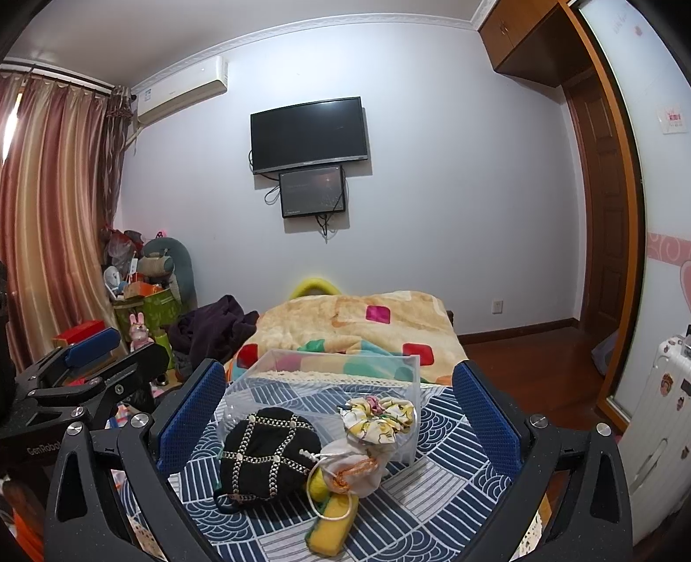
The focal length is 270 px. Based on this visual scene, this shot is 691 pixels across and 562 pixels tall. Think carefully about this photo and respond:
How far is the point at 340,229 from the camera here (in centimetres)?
165.9

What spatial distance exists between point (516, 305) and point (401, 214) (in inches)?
42.66

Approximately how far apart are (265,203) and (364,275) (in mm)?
789

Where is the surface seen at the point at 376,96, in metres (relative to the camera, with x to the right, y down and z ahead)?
(0.208, -1.199, 1.461)

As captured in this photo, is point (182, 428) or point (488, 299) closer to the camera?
point (182, 428)

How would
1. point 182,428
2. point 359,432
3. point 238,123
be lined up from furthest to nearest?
point 238,123 → point 359,432 → point 182,428

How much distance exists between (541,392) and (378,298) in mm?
1085

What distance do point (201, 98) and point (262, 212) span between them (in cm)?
109.2

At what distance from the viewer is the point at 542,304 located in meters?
1.685

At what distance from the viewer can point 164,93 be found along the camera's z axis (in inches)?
52.75

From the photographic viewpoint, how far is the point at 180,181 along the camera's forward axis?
162.1 centimetres

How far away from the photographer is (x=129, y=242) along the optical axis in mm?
1542

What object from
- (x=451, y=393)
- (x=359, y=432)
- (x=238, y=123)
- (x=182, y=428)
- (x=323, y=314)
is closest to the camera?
(x=182, y=428)

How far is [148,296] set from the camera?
1336 mm

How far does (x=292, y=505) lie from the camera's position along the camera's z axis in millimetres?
211

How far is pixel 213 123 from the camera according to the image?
1.529 metres

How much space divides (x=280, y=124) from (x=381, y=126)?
63.5cm

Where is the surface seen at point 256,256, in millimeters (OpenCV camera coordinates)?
(-582, -163, 1718)

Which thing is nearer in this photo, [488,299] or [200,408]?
[200,408]

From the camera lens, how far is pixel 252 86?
4.814 feet

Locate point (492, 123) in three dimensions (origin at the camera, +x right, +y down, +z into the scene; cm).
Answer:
(102.7, -109.7, 144.3)

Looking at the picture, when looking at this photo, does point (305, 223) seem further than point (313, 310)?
Yes

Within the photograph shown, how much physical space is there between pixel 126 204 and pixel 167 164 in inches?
21.99
